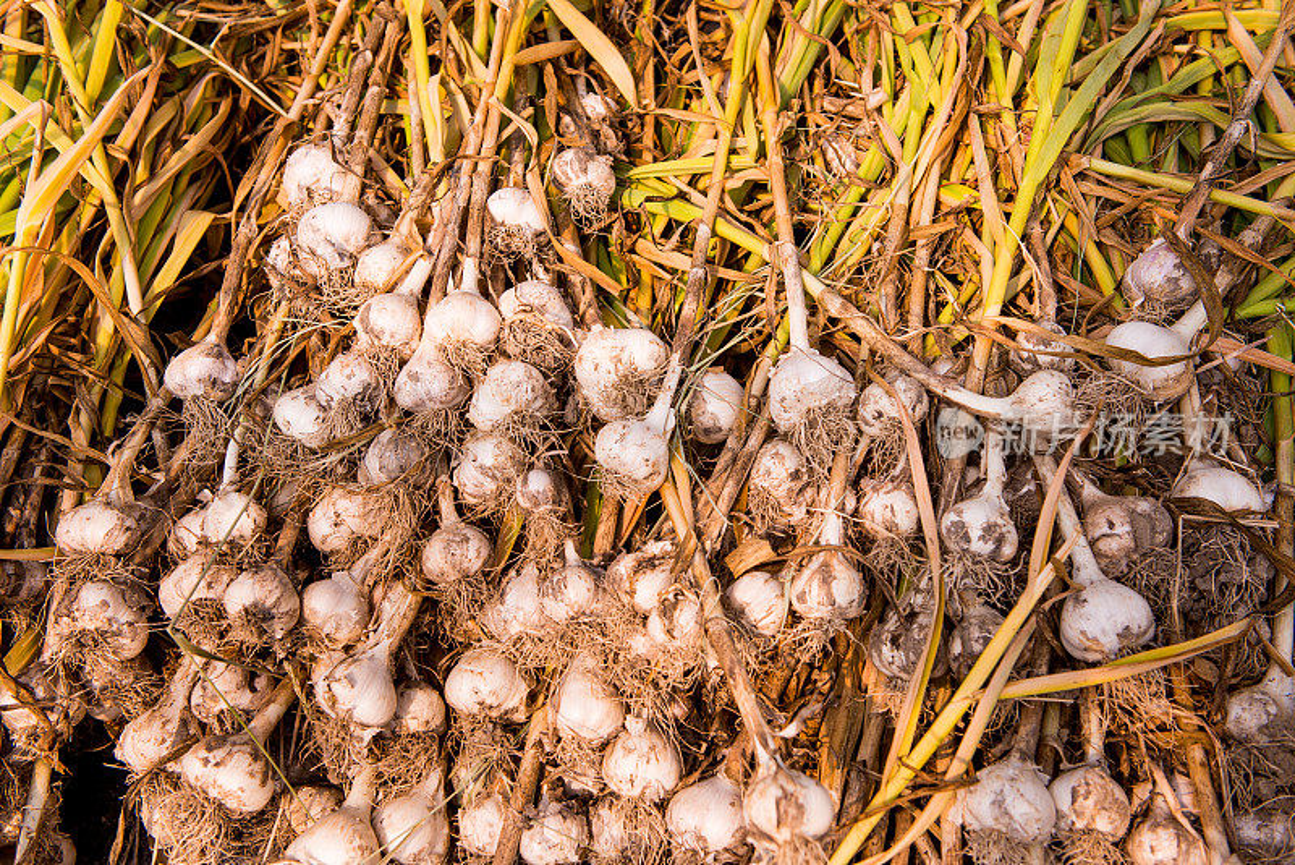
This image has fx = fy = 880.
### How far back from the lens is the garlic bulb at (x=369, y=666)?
Estimated at 21.6 in.

